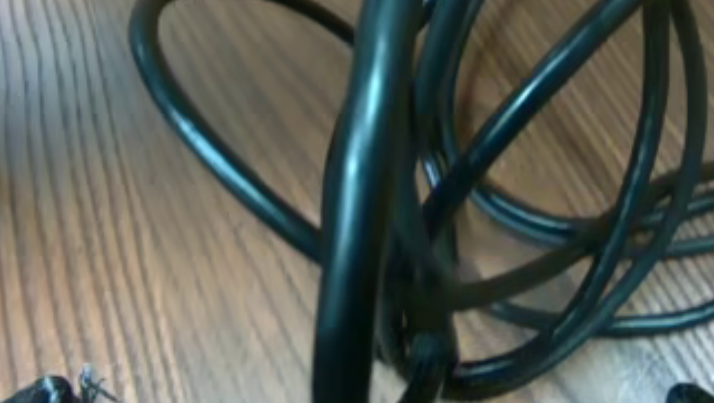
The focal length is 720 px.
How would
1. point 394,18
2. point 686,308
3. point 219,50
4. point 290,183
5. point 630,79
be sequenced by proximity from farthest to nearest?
point 219,50, point 290,183, point 630,79, point 686,308, point 394,18

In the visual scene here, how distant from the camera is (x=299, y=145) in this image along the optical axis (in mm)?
235

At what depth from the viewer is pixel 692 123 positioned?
0.611 feet

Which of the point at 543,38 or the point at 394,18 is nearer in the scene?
the point at 394,18

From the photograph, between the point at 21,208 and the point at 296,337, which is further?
the point at 21,208

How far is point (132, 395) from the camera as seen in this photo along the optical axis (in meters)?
0.219

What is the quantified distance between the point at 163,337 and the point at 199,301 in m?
0.015

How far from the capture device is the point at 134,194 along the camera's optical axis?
0.813 ft

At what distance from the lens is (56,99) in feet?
0.910

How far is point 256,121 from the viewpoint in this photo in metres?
0.244

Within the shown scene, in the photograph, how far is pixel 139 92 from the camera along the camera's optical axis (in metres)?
0.266

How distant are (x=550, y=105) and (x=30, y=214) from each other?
0.597ft

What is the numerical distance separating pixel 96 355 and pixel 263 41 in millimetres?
118

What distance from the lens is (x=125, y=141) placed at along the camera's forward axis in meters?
0.259

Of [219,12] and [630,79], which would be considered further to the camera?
[219,12]

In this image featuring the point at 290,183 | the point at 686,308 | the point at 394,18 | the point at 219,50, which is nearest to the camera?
the point at 394,18

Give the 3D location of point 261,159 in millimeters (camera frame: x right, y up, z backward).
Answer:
(-31, 14, -238)

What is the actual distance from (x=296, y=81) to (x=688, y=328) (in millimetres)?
143

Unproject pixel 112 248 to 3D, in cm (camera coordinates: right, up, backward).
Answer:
(-8.0, -1.5, -24.2)

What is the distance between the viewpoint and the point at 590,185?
0.653ft

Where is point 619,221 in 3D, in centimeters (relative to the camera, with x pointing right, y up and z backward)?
(5.6, -0.4, -15.3)

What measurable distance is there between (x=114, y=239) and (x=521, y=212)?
13.4 cm
